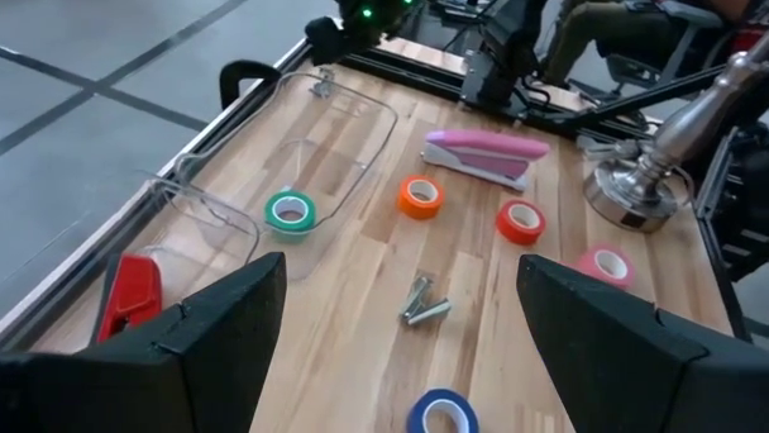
### How much do I need to move up or down, in my own frame, to center the gripper on the red stapler? Report lengths in cm. Round it.
down: 14

### Gripper needs to go left or right to reach the green tape roll?
left

### Is the target, the red stapler, left or right of where the fingers are?
left

